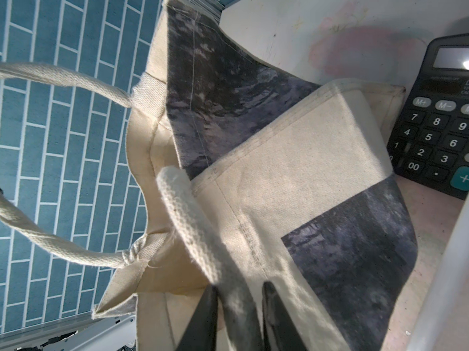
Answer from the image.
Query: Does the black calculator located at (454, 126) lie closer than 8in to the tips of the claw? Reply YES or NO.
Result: NO
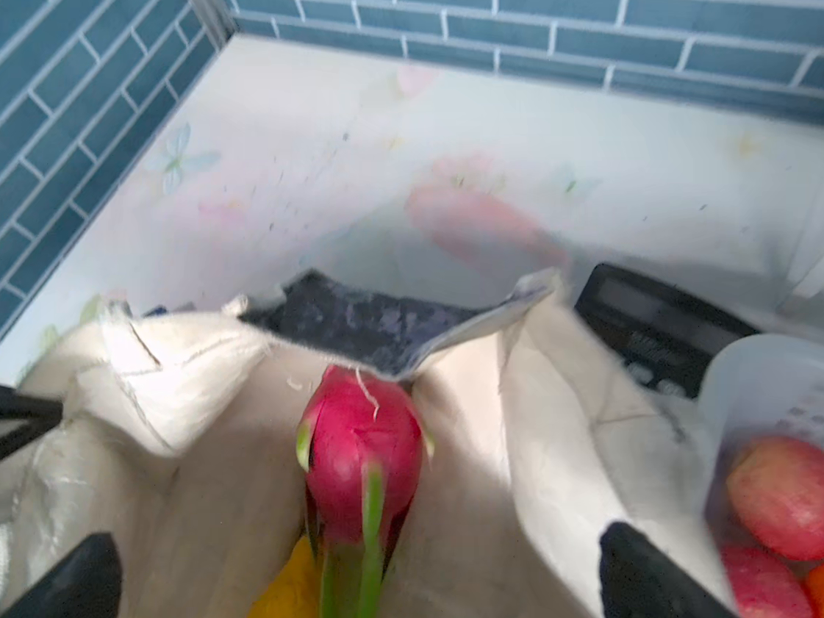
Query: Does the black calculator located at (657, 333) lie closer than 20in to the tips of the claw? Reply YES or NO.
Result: YES
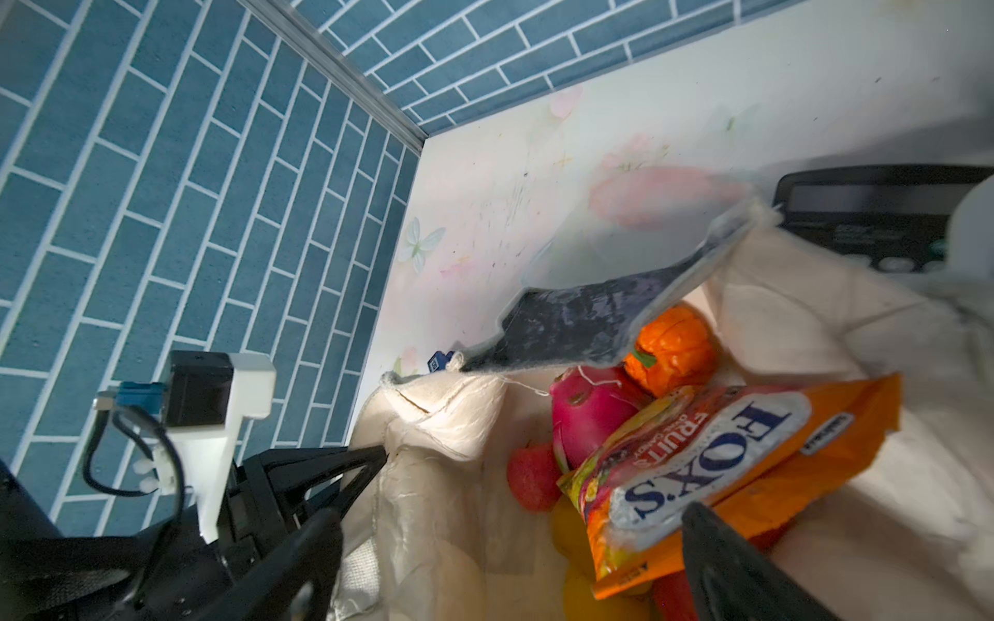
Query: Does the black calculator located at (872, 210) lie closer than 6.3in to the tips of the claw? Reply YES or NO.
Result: NO
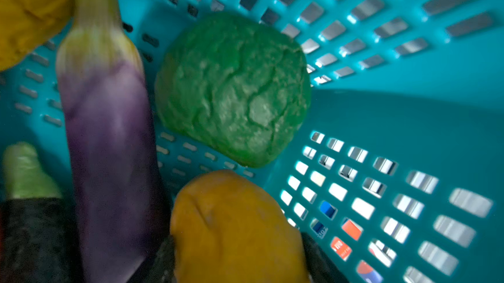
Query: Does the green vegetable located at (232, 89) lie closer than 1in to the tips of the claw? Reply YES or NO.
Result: NO
